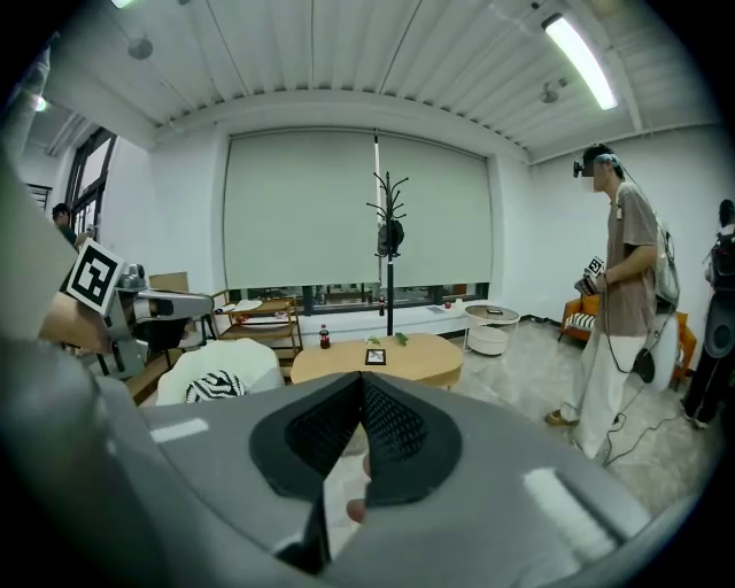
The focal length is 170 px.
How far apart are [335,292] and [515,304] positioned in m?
2.55

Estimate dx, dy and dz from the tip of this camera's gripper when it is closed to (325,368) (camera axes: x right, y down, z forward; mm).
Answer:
(-183, 386, 731)

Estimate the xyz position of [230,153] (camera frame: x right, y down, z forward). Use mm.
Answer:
(-1497, -1479, 1402)

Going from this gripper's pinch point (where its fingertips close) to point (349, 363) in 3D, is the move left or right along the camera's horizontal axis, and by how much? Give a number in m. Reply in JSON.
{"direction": "left", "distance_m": 0.060}

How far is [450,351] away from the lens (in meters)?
0.94

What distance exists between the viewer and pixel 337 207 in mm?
1709

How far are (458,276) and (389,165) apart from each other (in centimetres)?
157.2

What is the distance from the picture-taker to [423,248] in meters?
1.92

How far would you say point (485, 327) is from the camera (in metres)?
1.75

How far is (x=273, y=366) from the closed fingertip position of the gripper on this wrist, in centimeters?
114.8

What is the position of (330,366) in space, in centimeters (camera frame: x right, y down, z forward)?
(-16.7, 43.6, 84.7)

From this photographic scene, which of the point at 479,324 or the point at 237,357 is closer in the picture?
the point at 237,357

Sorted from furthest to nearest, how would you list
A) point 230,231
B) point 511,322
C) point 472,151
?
point 472,151
point 230,231
point 511,322

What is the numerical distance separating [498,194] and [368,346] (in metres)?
2.52

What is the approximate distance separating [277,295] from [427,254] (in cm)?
182.1

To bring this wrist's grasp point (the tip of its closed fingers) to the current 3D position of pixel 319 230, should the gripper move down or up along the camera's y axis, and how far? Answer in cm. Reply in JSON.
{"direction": "up", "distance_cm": 60.0}

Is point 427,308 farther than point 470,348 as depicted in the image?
Yes

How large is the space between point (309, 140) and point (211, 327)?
2.11 metres

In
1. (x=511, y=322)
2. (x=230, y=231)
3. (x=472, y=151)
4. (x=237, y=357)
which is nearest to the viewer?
(x=237, y=357)

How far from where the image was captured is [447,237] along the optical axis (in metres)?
1.95

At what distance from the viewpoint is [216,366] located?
0.93m

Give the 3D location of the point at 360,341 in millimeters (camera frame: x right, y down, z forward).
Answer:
(-15, 393, 1135)

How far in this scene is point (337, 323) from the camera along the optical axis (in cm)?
169.2

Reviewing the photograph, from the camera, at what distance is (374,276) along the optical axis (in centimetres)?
188.7

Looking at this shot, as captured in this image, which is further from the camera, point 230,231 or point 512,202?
point 512,202

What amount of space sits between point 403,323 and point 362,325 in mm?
450

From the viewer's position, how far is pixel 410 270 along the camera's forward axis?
76.26 inches
